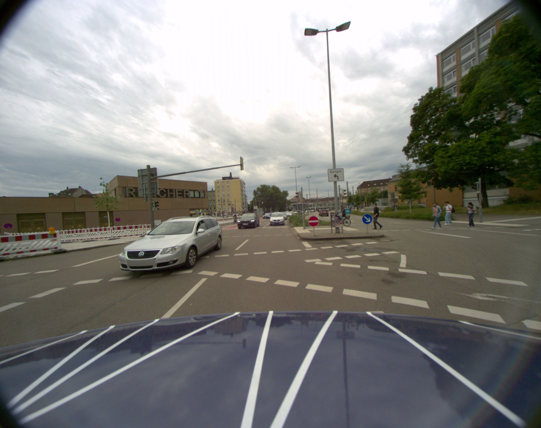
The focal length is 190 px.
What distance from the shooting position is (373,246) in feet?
27.3

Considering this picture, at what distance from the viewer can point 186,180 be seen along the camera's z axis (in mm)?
31610

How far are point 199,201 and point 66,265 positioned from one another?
2641 centimetres

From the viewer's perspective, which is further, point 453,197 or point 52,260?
point 453,197

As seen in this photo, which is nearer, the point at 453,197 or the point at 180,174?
the point at 180,174

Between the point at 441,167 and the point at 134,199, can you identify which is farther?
the point at 134,199

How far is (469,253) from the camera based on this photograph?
259 inches

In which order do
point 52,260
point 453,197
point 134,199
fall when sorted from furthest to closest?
point 453,197
point 134,199
point 52,260

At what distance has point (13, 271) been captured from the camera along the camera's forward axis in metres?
6.78

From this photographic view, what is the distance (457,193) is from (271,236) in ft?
135

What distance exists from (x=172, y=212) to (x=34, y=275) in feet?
82.1

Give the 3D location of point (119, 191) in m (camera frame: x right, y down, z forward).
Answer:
(-19.94, -3.22, 24.99)

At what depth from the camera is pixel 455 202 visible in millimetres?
35510

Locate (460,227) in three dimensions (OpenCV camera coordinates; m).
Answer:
(14.39, 0.82, 14.46)

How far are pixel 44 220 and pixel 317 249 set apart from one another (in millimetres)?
29119

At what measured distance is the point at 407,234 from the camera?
37.7 ft

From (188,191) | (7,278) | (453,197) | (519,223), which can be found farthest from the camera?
(453,197)

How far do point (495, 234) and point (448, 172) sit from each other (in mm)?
12676

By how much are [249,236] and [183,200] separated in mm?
22098

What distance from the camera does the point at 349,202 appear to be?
64972 mm

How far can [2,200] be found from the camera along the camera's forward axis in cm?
1836

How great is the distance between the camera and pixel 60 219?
21080 mm

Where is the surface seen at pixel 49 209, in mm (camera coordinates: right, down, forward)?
(-23960, -702, 20510)
